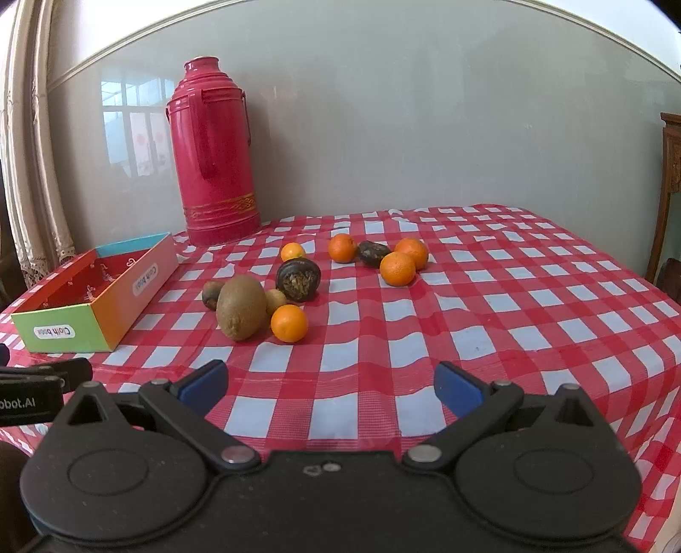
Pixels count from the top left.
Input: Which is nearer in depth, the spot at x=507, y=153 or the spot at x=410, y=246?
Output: spot at x=410, y=246
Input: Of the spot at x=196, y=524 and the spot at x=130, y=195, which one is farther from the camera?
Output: spot at x=130, y=195
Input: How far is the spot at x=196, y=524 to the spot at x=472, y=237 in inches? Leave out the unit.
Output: 20.0
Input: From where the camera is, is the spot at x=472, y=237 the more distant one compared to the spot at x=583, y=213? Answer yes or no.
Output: No
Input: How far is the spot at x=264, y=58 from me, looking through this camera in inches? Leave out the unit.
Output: 21.0
